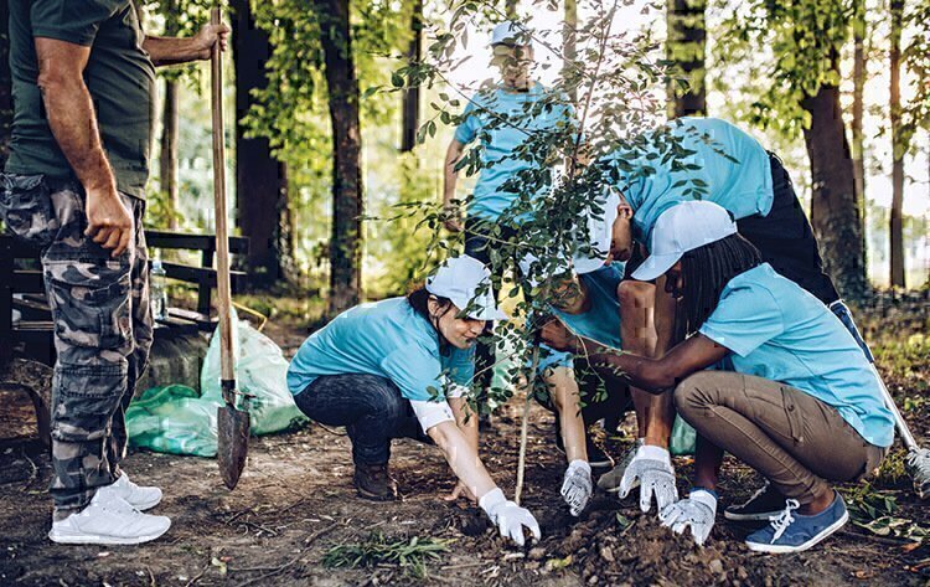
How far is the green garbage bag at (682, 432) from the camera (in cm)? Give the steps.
Endpoints: (677, 414), (675, 456)
Actual size ≈ 19.4 cm
Apparent size = √((677 - 675)² + (456 - 414)²) = 42 px
Focal length ≈ 840 px
Depth = focal length × actual size / apparent size = 840 × 19.4 / 42 = 388.0 cm
